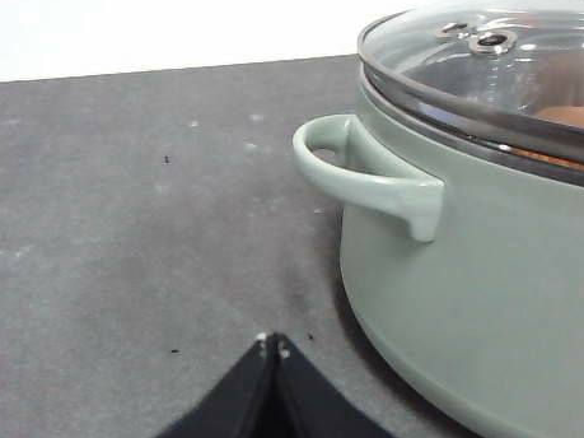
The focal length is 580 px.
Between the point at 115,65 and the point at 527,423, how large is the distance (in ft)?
2.15

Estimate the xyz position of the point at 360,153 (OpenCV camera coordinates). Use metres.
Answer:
(0.028, -0.027, 0.238)

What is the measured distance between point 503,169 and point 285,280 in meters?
0.19

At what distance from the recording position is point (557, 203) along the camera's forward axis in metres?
0.18

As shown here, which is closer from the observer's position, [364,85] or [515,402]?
[515,402]

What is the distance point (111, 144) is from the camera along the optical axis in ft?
1.76

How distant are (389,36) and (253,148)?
0.848ft

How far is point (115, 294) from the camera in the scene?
0.34m

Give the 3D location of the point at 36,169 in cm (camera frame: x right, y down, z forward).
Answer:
(-21.9, -4.2, 49.2)

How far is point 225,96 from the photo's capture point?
64.4cm

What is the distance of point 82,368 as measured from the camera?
0.961 feet

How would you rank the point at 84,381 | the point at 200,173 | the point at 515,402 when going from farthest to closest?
the point at 200,173, the point at 84,381, the point at 515,402

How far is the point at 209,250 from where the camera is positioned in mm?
385

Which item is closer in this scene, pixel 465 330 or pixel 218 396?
pixel 218 396

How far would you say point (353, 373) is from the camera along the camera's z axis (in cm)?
28.9

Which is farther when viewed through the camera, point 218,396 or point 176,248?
point 176,248

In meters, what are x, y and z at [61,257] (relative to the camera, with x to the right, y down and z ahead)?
(-0.153, 0.026, 0.379)

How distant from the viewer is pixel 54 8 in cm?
67.9

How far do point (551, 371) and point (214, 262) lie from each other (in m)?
0.22

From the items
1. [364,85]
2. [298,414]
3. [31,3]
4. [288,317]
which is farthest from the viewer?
[31,3]

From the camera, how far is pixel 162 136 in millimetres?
551

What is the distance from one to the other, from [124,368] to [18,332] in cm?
7.1
